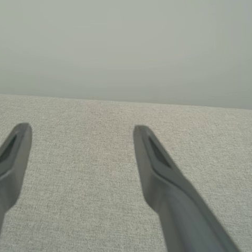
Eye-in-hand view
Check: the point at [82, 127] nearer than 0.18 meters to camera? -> No
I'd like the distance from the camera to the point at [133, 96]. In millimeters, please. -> The camera is 710 millimeters from the point at [133, 96].
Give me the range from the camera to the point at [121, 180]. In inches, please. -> 12.2 inches from the camera.
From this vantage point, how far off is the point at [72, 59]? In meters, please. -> Somewhere near 0.646 meters.
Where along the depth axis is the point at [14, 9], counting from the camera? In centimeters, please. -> 56.9 centimeters or so.
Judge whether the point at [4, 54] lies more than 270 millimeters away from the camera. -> Yes
